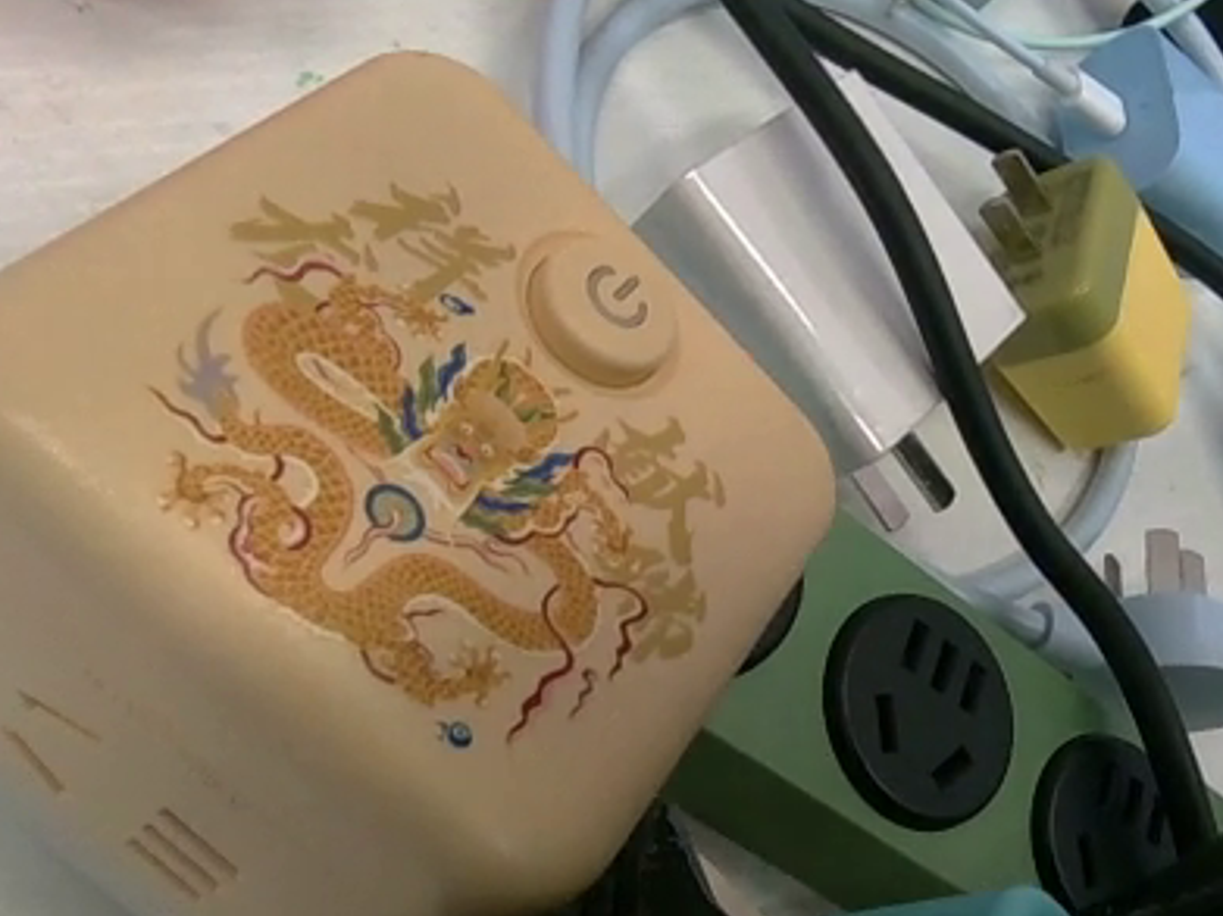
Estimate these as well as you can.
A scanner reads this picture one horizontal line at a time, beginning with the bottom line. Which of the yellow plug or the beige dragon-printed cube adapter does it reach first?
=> The beige dragon-printed cube adapter.
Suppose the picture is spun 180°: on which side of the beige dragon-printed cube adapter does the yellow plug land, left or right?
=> Left.
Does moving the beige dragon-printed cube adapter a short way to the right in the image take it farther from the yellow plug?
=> No.
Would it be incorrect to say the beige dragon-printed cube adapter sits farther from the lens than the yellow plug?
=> Yes.
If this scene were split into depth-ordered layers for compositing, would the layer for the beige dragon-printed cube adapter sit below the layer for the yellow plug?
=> No.
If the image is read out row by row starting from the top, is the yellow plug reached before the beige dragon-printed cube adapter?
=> Yes.
